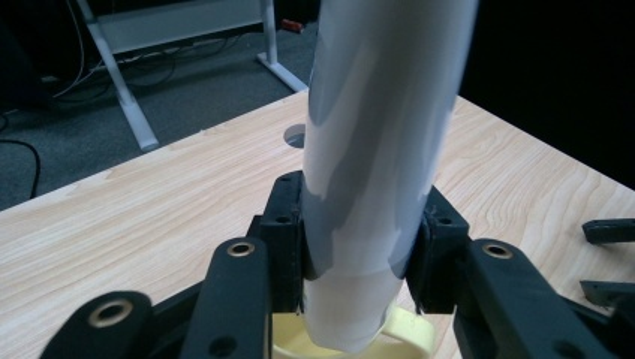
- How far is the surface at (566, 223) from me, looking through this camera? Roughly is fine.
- The surface at (566, 223) sits about 34 centimetres away.
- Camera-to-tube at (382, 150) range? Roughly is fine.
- The camera is 6 centimetres from the tube at (382, 150).
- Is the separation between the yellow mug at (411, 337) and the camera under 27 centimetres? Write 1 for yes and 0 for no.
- 1
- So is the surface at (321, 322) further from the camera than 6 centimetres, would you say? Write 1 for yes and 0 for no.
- 1
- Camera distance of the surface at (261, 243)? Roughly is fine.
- The depth is 7 centimetres.
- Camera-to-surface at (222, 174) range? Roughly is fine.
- That's 37 centimetres.
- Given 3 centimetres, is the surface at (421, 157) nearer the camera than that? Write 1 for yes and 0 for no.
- 0
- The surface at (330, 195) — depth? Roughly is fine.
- It's roughly 7 centimetres from the lens.
